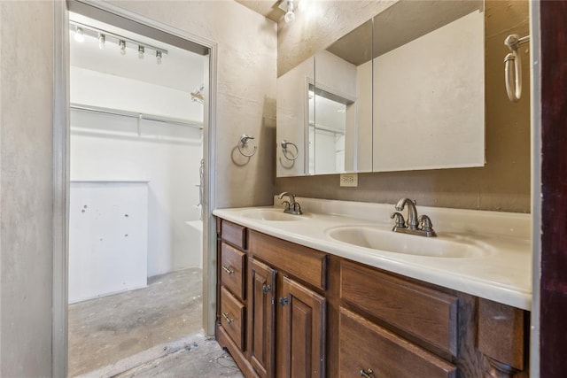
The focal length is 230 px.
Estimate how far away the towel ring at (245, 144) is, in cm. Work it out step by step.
Endpoints: (247, 134), (247, 157)
True span ≈ 17.5 cm
Span in pixels = 157 - 134 = 23 px
Depth = focal length · true span / span in pixels = 230 · 17.5 / 23 = 175.0 cm
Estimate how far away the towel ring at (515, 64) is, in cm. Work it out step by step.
Endpoints: (519, 36), (510, 100)
True span ≈ 20.0 cm
Span in pixels = √((519 - 510)² + (100 - 36)²) = 65 px
Depth = focal length · true span / span in pixels = 230 · 20.0 / 65 = 70.8 cm
